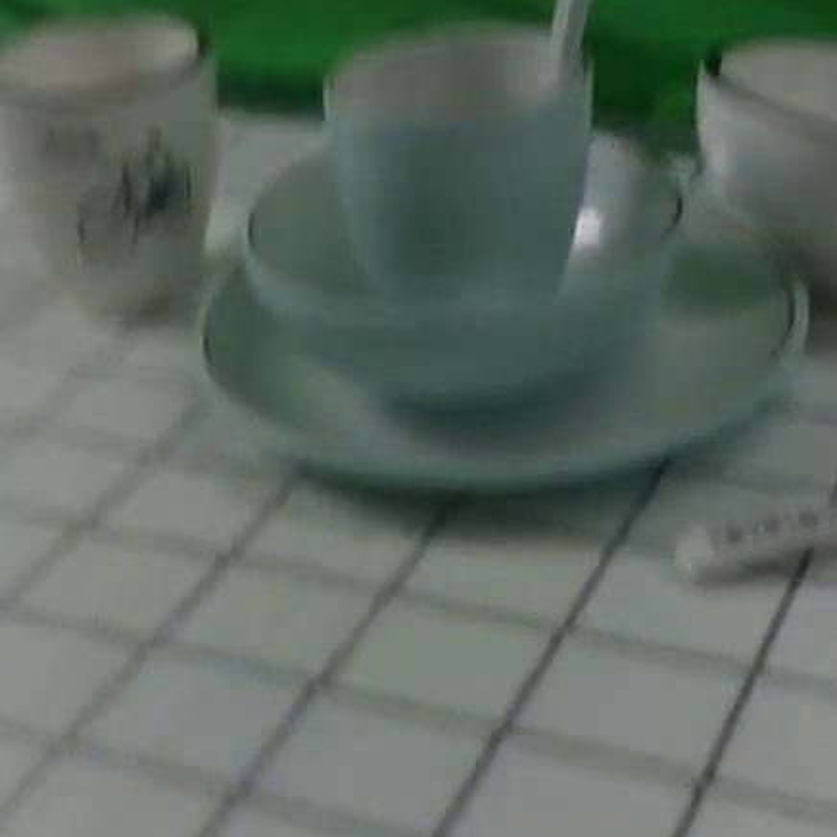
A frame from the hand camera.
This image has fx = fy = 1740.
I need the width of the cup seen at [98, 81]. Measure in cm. 6.6 cm
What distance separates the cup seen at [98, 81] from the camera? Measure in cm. 58.3 cm
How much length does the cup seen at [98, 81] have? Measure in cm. 9.9 cm
